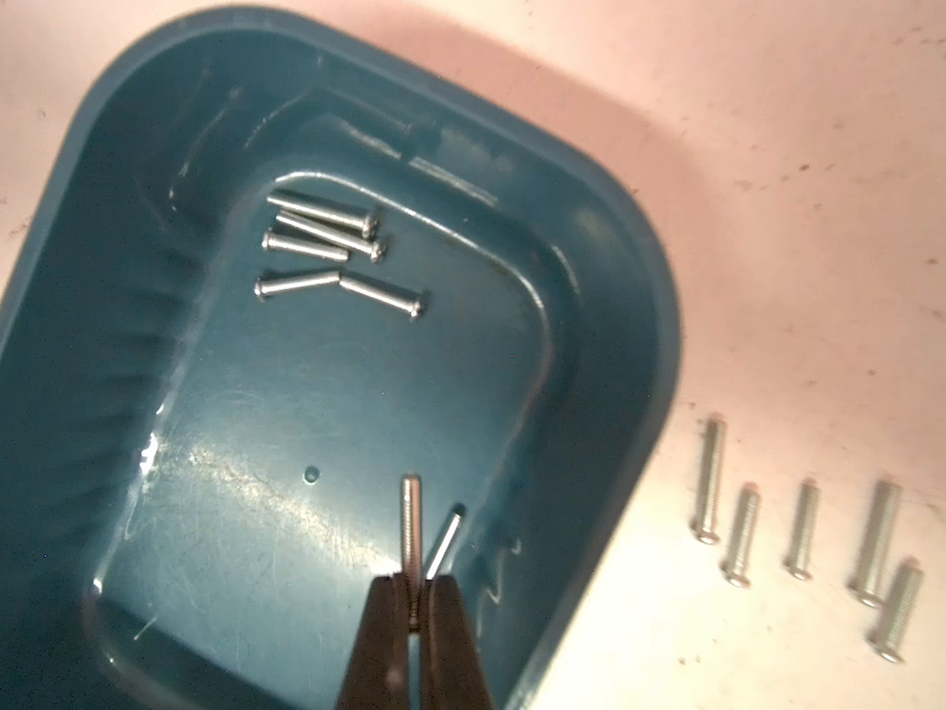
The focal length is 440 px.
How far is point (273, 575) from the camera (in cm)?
18.0
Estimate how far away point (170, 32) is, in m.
0.115
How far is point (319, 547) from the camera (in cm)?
17.9
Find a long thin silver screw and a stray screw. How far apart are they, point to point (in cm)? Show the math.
Long thin silver screw: at (886, 636), depth: about 16.7 cm
Stray screw: at (713, 439), depth: about 16.6 cm
Offset across the image: about 9.8 cm
Depth offset = 16.7 - 16.6 = 0.1 cm
Total distance = sqrt(offset across the image^2 + depth offset^2) = sqrt(9.8^2 + 0.1^2) = 9.8 cm
